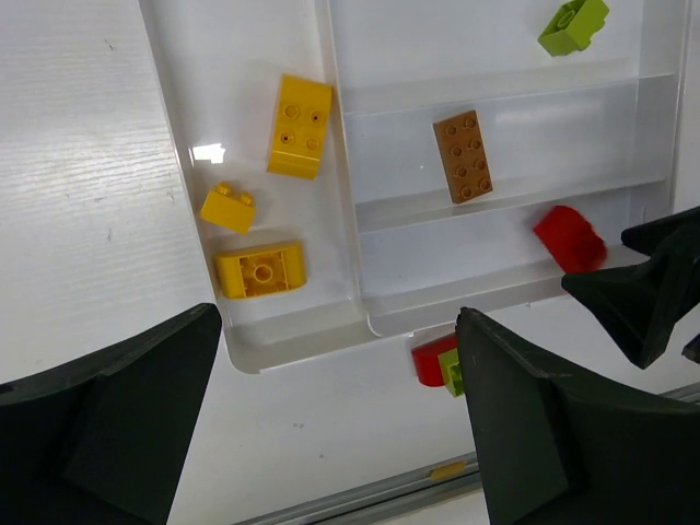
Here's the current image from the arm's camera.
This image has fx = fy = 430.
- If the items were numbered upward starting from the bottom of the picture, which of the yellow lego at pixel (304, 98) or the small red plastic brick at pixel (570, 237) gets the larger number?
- The yellow lego.
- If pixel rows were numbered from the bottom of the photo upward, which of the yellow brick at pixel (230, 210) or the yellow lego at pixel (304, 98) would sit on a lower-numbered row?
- The yellow brick.
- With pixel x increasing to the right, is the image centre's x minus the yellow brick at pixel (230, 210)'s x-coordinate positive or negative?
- Positive.
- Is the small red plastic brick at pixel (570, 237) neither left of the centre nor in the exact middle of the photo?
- Yes.
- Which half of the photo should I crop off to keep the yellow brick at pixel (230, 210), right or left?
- Right.
